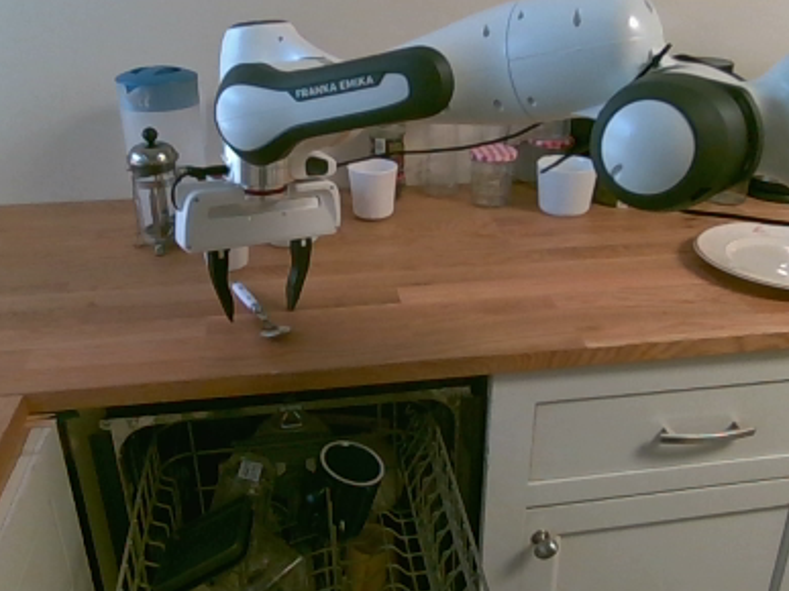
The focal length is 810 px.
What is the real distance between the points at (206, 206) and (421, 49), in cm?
34.4
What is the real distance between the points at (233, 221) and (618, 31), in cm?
49.3
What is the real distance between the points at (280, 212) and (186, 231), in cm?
11.4
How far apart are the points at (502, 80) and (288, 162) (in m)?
0.321
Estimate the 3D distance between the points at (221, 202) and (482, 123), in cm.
34.3
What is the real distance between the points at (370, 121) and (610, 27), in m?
0.219
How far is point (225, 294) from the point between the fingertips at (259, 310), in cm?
6.1
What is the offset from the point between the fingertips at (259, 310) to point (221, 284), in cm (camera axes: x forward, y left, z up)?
-5.3, 3.8, 3.4
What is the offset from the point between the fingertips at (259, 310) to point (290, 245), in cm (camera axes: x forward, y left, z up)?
-1.3, -4.0, 8.2
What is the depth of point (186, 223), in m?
0.914
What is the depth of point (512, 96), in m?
0.693
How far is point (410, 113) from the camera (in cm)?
70.8
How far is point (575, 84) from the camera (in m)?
0.657
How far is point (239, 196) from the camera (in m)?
0.935
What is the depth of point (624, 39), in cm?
63.1
